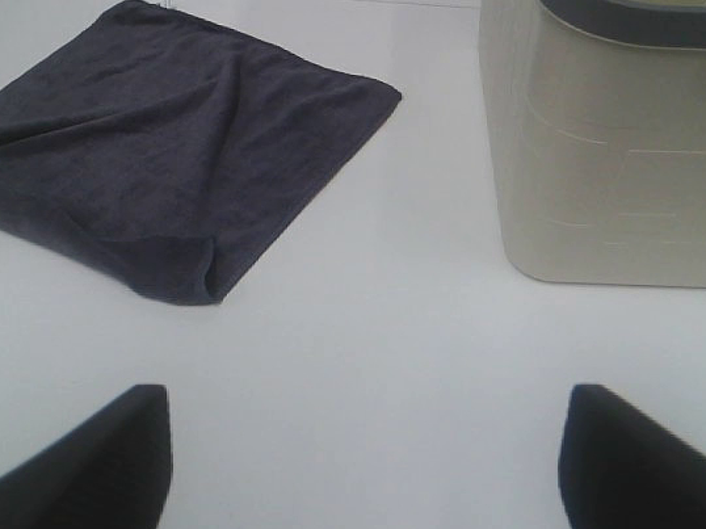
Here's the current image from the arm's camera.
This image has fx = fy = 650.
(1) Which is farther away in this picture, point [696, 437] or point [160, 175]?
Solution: Point [160, 175]
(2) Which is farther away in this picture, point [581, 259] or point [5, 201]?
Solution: Point [5, 201]
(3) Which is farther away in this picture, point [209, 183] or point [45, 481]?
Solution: Point [209, 183]
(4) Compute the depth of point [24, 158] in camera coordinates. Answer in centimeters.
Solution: Roughly 53.2 cm
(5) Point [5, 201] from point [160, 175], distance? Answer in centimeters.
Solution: Roughly 11.1 cm
